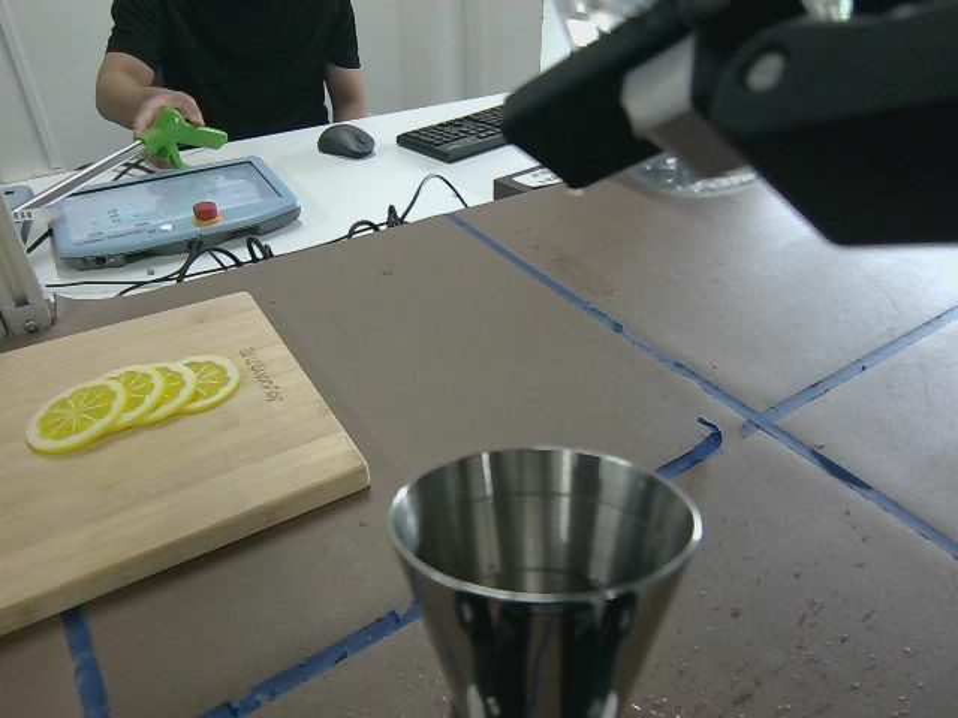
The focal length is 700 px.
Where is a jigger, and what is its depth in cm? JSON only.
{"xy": [544, 557], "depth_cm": 15.0}
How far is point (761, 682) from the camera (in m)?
0.307
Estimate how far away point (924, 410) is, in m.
0.463
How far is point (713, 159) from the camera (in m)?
0.113
